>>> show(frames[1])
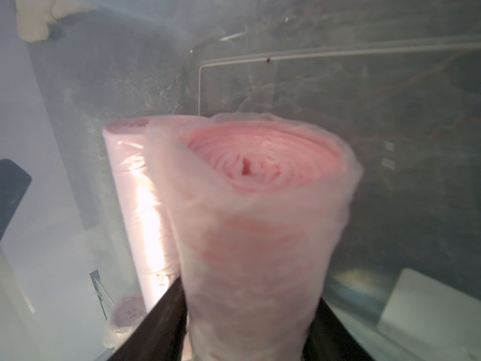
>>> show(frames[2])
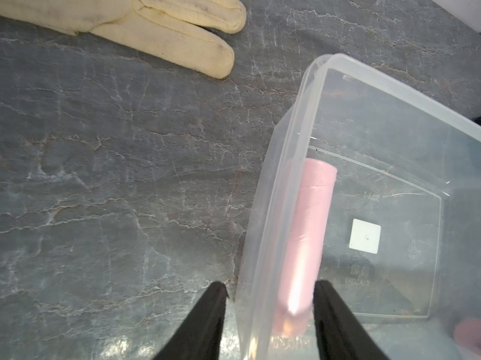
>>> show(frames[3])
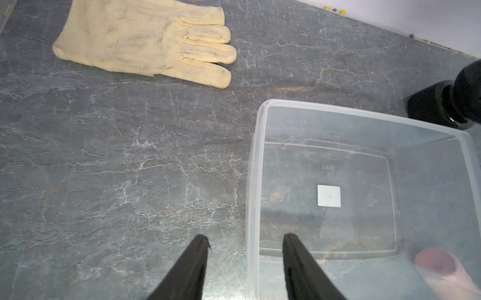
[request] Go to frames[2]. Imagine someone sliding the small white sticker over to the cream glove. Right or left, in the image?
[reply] Left
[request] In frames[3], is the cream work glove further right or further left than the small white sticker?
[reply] Left
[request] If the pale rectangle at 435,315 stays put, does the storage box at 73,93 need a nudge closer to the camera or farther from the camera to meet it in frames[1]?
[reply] Closer
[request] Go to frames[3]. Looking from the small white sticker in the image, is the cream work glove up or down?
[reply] Up
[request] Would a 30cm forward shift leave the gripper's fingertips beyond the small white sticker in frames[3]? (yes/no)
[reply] Yes
